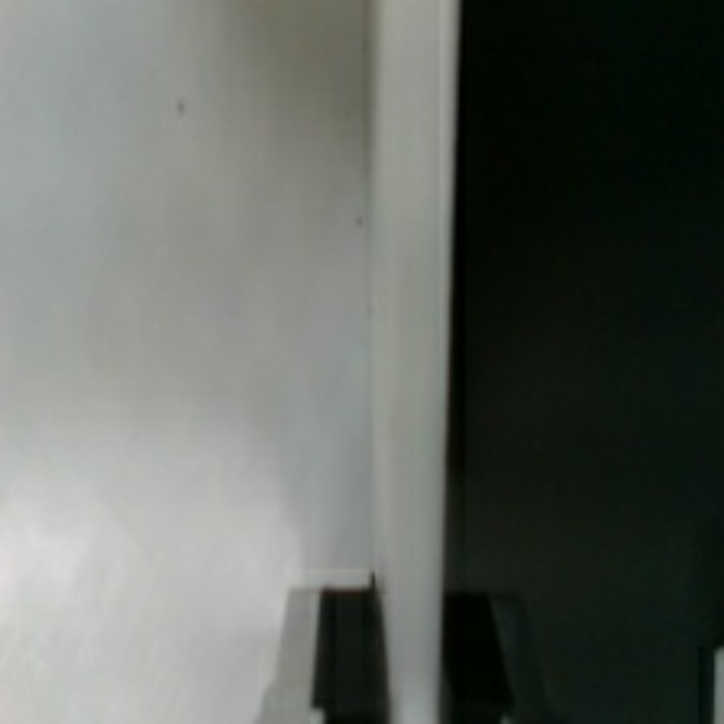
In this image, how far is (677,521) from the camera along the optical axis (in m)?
0.11

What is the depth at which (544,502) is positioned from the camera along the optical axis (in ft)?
0.34

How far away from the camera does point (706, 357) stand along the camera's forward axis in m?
0.10

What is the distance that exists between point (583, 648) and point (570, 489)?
23mm

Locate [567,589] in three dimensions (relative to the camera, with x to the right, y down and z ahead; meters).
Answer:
(0.042, 0.028, 0.108)

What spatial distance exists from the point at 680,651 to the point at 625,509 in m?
0.03

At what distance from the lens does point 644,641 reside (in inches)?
4.45

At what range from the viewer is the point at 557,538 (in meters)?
0.11

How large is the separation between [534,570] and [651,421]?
0.03m

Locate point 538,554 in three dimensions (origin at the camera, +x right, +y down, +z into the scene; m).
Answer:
(0.035, 0.023, 0.106)

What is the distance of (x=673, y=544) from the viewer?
109 millimetres

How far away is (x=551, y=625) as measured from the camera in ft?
0.36

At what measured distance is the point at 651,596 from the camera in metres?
0.11

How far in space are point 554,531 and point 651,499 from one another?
0.81 inches

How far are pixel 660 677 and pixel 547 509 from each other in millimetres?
39

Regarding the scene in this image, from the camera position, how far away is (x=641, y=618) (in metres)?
0.11

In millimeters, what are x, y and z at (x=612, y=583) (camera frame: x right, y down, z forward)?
(52, 27, 109)
